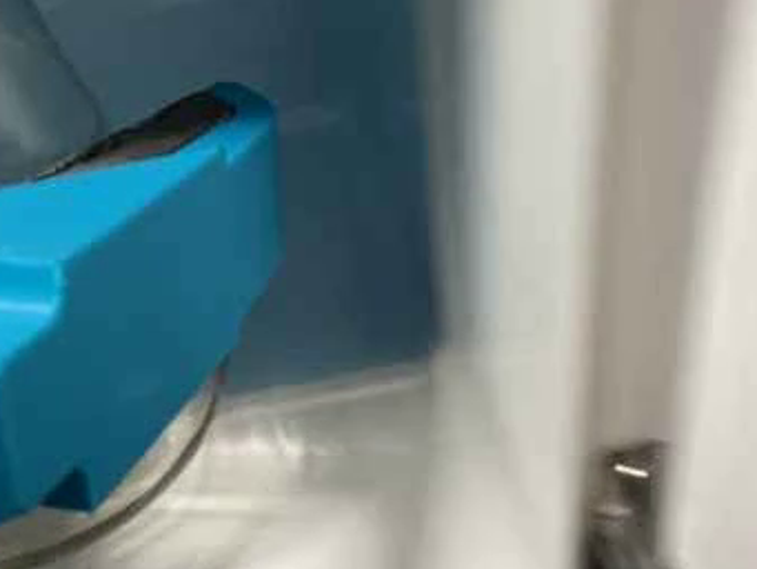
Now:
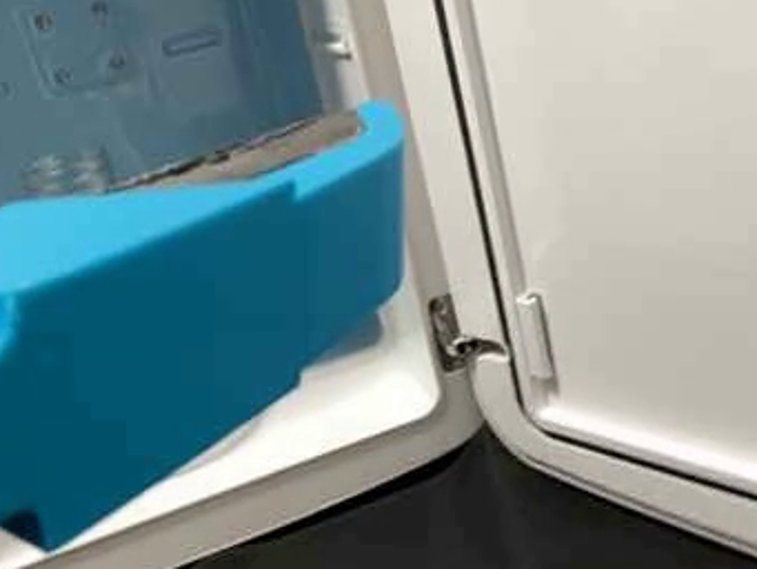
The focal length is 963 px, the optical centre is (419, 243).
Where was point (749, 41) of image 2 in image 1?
out of view
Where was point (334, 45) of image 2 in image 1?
out of view
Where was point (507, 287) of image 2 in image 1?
out of view
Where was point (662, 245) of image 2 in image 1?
out of view
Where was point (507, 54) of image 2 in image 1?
out of view
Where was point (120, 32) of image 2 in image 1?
out of view
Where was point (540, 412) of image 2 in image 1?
out of view
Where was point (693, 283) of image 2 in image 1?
out of view
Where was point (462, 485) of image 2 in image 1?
out of view
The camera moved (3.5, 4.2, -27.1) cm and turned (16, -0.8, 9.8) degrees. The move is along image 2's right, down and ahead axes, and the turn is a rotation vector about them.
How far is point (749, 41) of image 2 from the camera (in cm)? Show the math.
In image 1: out of view, so can't triangulate
Depth by eye ≈ 26.2 cm
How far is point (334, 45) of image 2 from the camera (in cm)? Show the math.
In image 1: out of view, so can't triangulate
Depth by eye ≈ 39.3 cm
